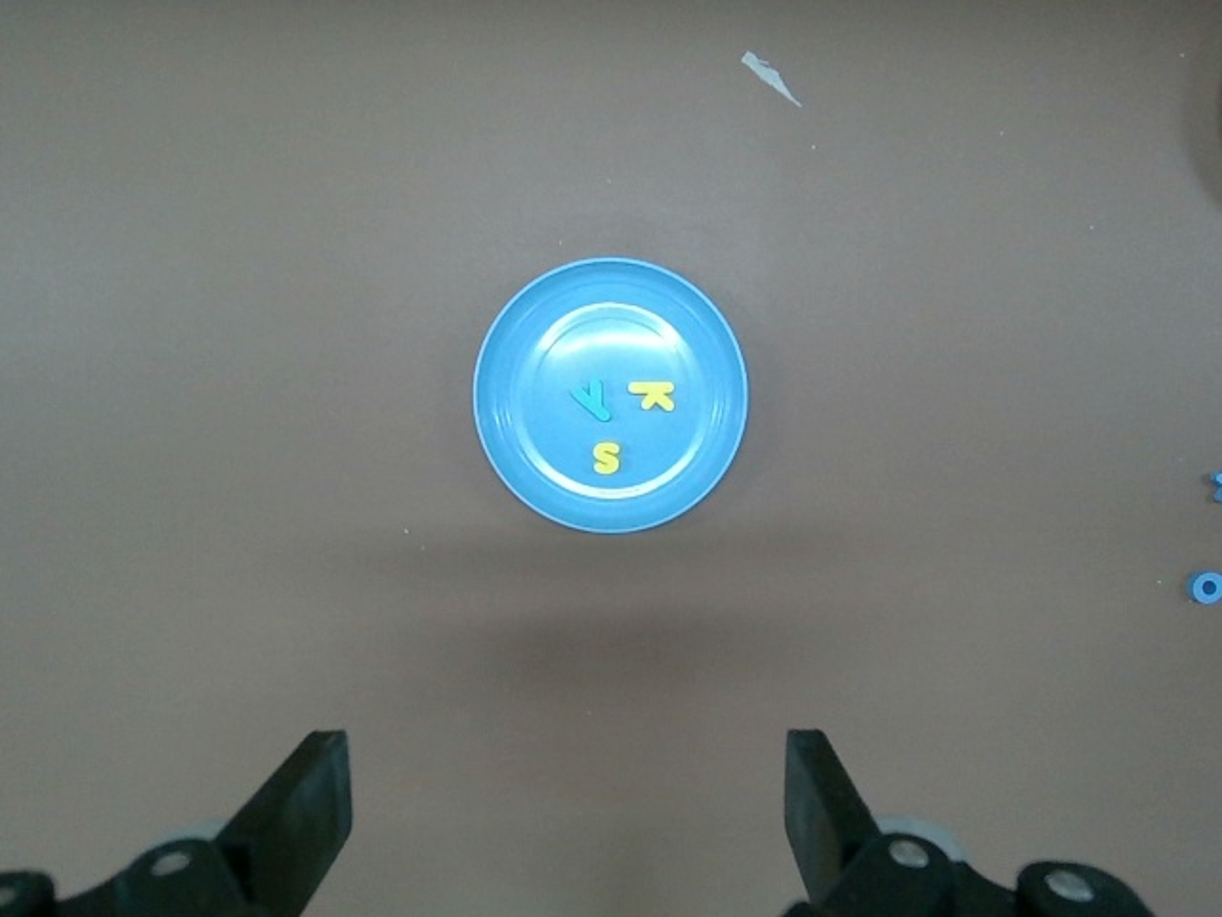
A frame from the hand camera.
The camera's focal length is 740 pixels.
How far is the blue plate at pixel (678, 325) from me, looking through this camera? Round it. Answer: 54 centimeters
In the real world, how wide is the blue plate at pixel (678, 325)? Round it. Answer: 20 centimeters
